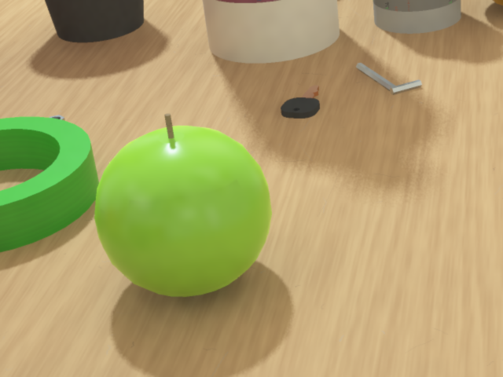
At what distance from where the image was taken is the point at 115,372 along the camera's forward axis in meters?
0.418

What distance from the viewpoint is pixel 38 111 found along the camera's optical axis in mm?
660

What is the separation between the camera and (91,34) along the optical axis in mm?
757

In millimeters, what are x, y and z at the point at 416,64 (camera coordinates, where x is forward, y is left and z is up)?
(657, -100, 76)

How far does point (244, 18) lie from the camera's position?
2.218ft

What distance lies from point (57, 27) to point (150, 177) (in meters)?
0.375

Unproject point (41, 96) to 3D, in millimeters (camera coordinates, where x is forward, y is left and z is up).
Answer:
(682, 133, 58)

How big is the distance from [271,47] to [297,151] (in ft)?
0.436

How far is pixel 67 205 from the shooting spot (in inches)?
20.62

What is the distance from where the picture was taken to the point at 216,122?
615mm

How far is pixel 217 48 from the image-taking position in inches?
27.69

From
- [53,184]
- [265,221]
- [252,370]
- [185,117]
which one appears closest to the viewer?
[252,370]

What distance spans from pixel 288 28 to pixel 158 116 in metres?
0.107

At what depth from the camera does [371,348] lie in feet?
1.353

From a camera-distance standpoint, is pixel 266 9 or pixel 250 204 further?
pixel 266 9

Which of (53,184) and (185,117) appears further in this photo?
(185,117)
